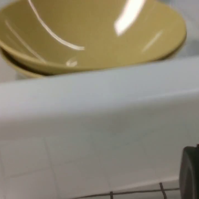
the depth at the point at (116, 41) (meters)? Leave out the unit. 0.385
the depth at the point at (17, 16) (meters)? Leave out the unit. 0.331
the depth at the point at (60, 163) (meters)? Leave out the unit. 0.168
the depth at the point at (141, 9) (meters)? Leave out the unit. 0.375
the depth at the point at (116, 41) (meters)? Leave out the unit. 0.385
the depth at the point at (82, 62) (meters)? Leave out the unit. 0.371
